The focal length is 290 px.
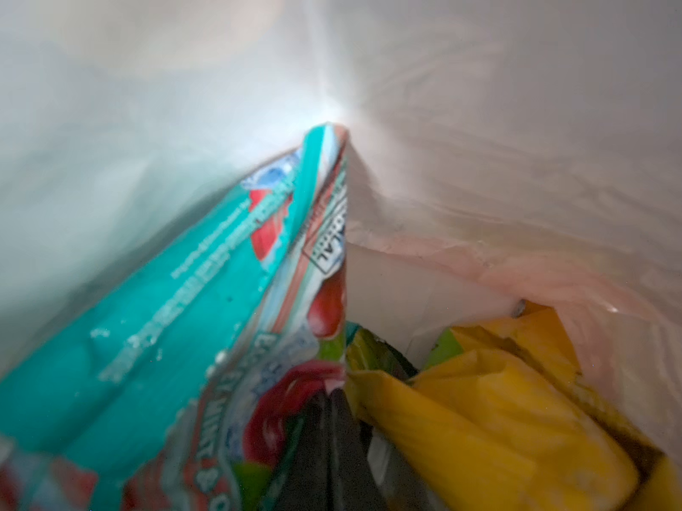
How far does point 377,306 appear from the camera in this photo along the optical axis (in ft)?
0.488

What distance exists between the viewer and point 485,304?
0.151m

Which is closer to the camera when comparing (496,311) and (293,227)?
(293,227)

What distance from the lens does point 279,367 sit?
0.285ft

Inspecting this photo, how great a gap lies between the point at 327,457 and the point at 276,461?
0.023 m

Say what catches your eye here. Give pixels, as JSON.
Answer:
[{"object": "crumpled yellow packet", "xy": [484, 398]}, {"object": "teal-red packet", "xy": [178, 310]}]

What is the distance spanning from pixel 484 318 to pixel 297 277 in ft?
0.355

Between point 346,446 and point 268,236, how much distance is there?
0.193 ft

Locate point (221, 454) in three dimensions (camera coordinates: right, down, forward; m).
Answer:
(-0.033, 0.051, 0.080)

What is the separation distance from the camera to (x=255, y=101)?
0.064 metres

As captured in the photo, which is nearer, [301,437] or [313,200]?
[301,437]

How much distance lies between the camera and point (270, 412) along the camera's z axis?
85mm

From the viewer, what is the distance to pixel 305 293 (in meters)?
0.091

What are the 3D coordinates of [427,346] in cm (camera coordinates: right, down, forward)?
(4.4, 4.4, 15.2)

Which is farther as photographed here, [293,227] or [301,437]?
[293,227]

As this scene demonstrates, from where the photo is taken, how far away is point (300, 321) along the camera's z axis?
3.54 inches

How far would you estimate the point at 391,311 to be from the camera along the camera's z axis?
0.149 m

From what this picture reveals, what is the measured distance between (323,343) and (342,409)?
0.058ft
